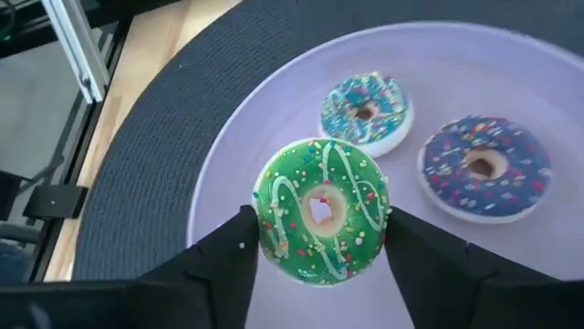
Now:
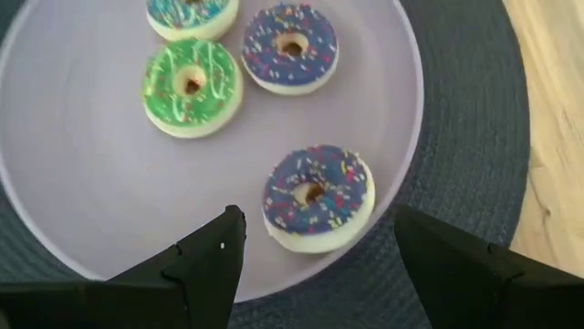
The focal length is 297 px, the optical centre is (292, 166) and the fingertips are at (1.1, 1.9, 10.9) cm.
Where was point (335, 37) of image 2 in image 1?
[548, 158]
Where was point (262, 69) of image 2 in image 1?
[450, 196]
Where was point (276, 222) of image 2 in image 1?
out of view
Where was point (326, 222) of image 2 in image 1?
out of view
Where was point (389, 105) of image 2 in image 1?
out of view
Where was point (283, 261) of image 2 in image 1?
out of view
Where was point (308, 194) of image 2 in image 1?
out of view
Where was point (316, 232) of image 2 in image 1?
out of view
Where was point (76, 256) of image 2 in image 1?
out of view
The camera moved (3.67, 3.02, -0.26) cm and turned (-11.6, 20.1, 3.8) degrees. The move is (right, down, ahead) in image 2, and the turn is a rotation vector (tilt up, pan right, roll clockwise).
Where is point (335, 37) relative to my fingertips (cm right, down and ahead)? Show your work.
In image 1: (548, 158)
Lens distortion: small
Without the rotation = (548, 158) rotated by (11.6, -20.1, -3.8) degrees = (406, 92)
Shift in x = 406 - 335 = 71 px
Pixels from centre = 406 - 292 = 114 px
Depth = (focal length * move right - pixels from centre * move ahead) / shift = (297 * 3.67 - 114 * (-0.26)) / 71 = (1089.99 - (-29.64)) / 71 = 1119.63 / 71 = 15.8 cm
Right of the camera = (x - centre x) * depth / focal length = (335 - 292) * 15.8 / 297 = 2.3 cm
Down from the camera = (y - centre y) * depth / focal length = (37 - 166) * 15.8 / 297 = -6.9 cm
From the fingertips = (right, down, depth) - fingertips = (2.3, -6.9, 15.8) - (1.1, 1.9, 10.9) = (1.2, -8.8, 4.9) cm
Between the fingers? no
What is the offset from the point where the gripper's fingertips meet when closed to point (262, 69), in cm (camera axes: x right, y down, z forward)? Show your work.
In image 1: (450, 196)
Lens distortion: small
Without the rotation = (450, 196) rotated by (11.6, -20.1, -3.8) degrees = (333, 129)
Shift in x = 333 - 262 = 71 px
Pixels from centre = 333 - 292 = 41 px
Depth = (focal length * move right - pixels from centre * move ahead) / shift = (297 * 3.67 - 41 * (-0.26)) / 71 = (1089.99 - (-10.66)) / 71 = 1100.65 / 71 = 15.5 cm
Right of the camera = (x - centre x) * depth / focal length = (262 - 292) * 15.5 / 297 = -1.6 cm
Down from the camera = (y - centre y) * depth / focal length = (69 - 166) * 15.5 / 297 = -5.1 cm
From the fingertips = (right, down, depth) - fingertips = (-1.6, -5.1, 15.5) - (1.1, 1.9, 10.9) = (-2.7, -7.0, 4.6) cm
Between the fingers? no
